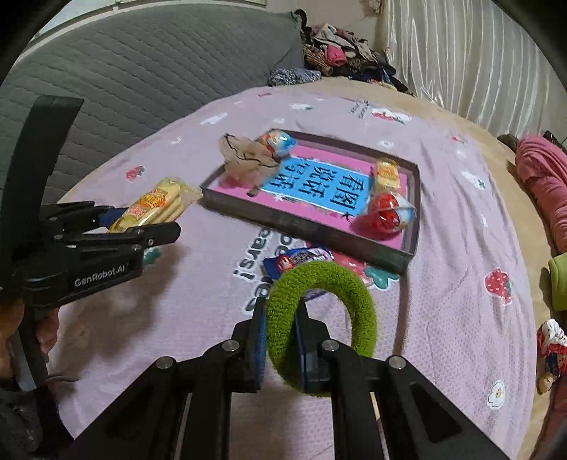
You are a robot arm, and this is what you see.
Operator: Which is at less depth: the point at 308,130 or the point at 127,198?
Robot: the point at 127,198
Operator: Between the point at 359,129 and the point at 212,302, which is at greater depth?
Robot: the point at 359,129
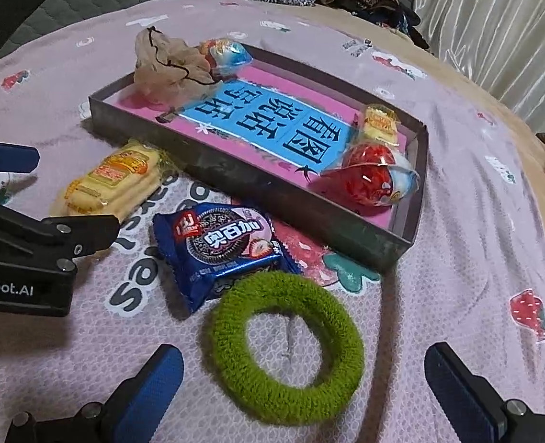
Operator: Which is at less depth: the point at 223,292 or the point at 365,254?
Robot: the point at 223,292
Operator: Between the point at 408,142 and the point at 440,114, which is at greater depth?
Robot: the point at 440,114
